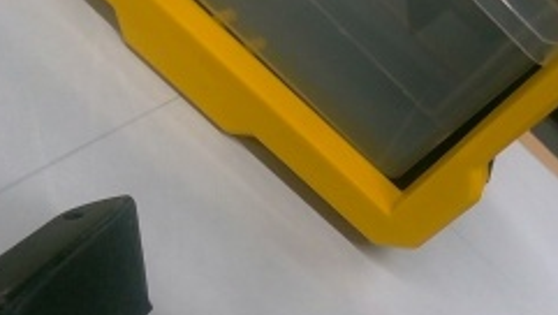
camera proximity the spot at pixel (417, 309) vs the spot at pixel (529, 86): the spot at pixel (529, 86)
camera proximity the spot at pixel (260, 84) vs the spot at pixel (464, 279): the spot at pixel (260, 84)
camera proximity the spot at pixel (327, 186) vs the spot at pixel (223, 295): the spot at pixel (223, 295)
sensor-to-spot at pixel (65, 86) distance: 16.7cm
